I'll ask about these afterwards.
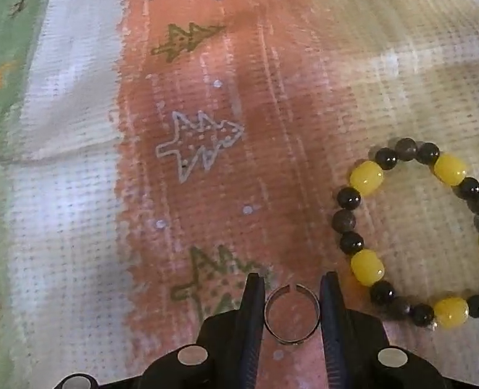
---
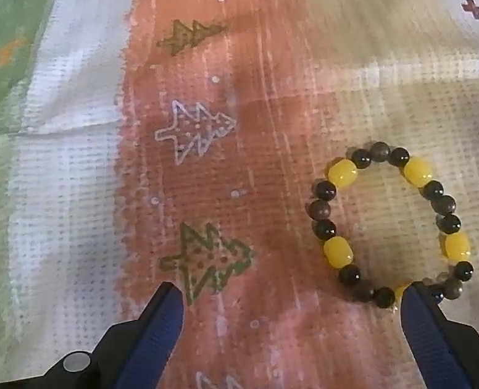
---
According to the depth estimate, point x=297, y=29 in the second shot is 0.20m from the camera.
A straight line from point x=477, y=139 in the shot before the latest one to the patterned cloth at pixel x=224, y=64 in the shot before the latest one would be 0.13m long.
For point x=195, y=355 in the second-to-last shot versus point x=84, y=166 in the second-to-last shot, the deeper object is point x=84, y=166 in the second-to-last shot.
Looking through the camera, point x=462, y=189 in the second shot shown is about 0.16m away.
